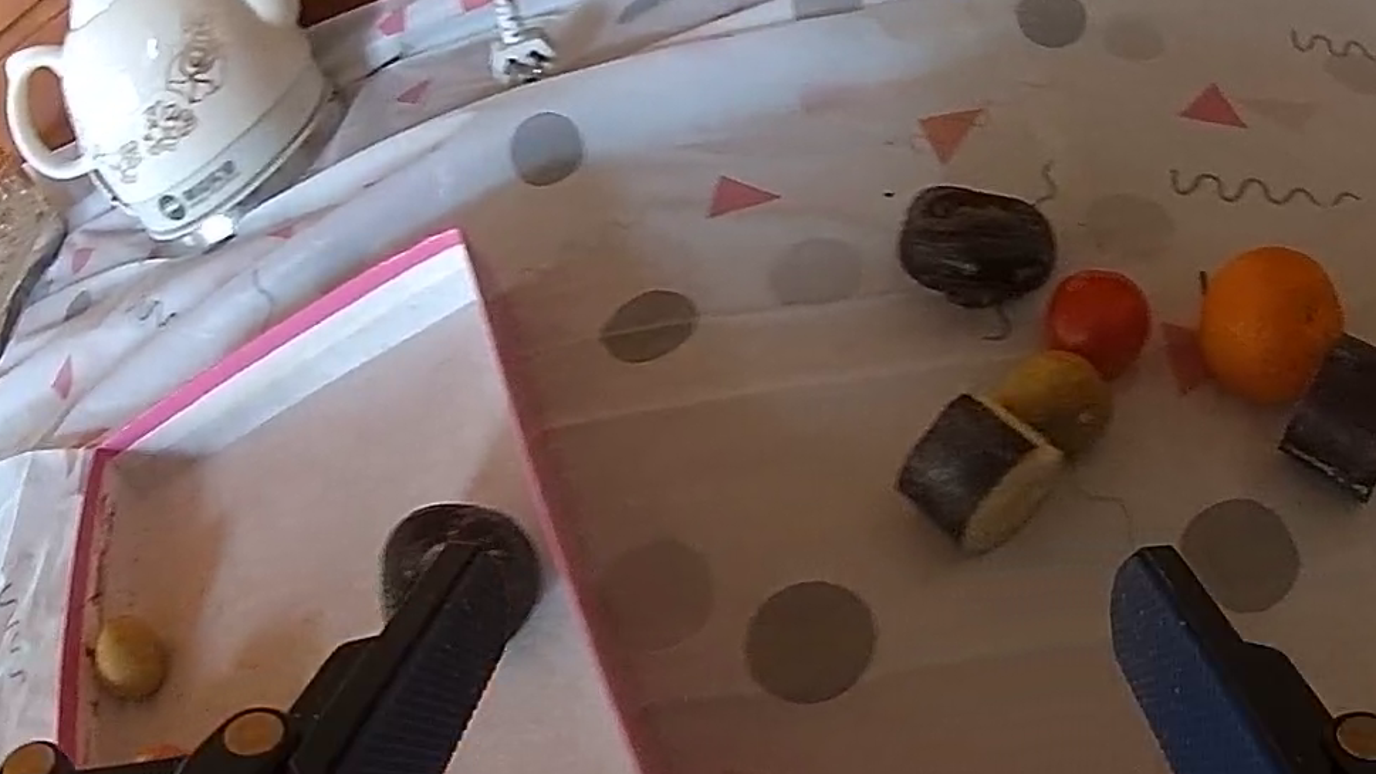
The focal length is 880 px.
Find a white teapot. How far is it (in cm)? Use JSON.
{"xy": [175, 95], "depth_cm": 35.3}
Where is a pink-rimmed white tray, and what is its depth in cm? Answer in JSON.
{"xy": [517, 399], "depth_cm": 22.8}
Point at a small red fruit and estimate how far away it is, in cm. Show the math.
Pixel: (1098, 318)
Edges: (1052, 292), (1145, 345)
Span in the image = sqrt((1145 - 1052)^2 + (345 - 292)^2) = 107 px
Real span: about 2.9 cm
Depth = focal length * real span / span in the image = 880 * 2.9 / 107 = 23.9 cm
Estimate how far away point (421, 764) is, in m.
0.078
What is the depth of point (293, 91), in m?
0.417
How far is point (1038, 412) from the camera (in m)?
0.202
